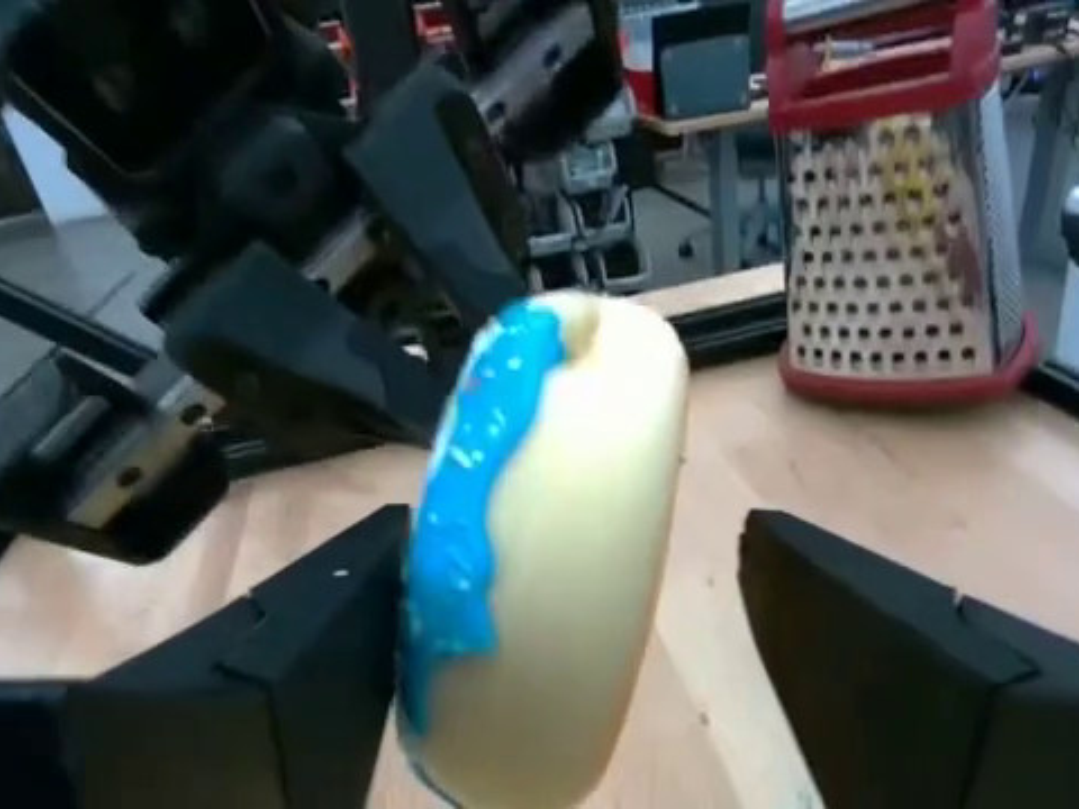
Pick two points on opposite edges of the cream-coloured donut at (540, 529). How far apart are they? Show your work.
Real size: about 2.9 cm
Edge pixels: (415, 531), (659, 574)
Size in pixels = sqrt((659 - 415)^2 + (574 - 531)^2) = 248 px
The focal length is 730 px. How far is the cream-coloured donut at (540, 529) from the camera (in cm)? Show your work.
Distance = focal length * real size / size in pixels = 730 * 2.9 / 248 = 8.5 cm
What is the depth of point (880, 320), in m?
0.454
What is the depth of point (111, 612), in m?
0.448
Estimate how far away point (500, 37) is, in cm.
17.7
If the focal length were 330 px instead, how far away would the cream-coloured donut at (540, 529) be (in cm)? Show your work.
Distance = focal length * real size / size in pixels = 330 * 2.9 / 248 = 3.9 cm
